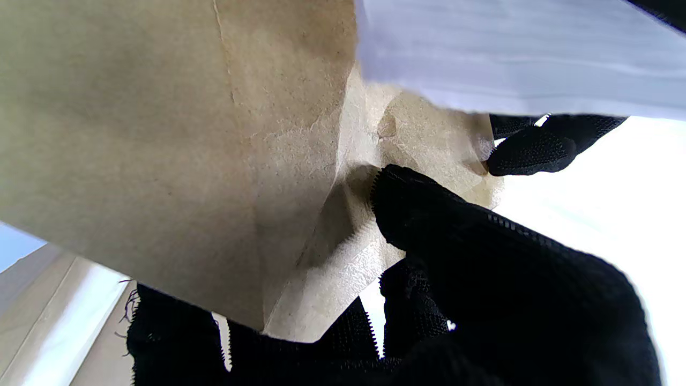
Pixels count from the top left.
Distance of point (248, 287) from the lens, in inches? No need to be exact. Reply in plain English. Depth: 3 in.
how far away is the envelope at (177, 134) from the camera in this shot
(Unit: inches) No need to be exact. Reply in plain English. That's 3 in.
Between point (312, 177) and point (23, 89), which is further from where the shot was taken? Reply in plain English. Point (312, 177) is the farther one.
